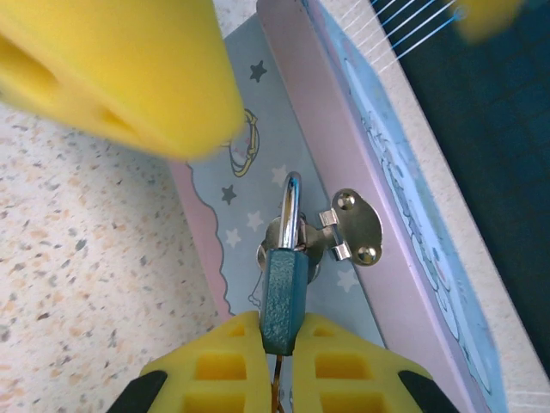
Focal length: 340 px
Depth of the surface at (414,307) from the viewer? About 9.2 cm.
Measure the small silver hasp seen at (354,225) to the surface at (27,132), straight line. Roughly 13.8 cm.
What depth does the camera see the small silver hasp seen at (354,225) at? Around 9.8 cm.
Pick the farther one: the beige speckled tabletop seen at (87,259) or the small padlock seen at (284,297). The beige speckled tabletop, it's more distant.
How far would I have to move to get from the beige speckled tabletop seen at (87,259) to the small padlock seen at (284,297) in a straight line? That's roughly 9.8 cm.
What's the camera depth reading for the surface at (506,339)? 37.9 cm, roughly.
The surface at (39,385) closer than 7 cm to the lens? Yes or no? No.
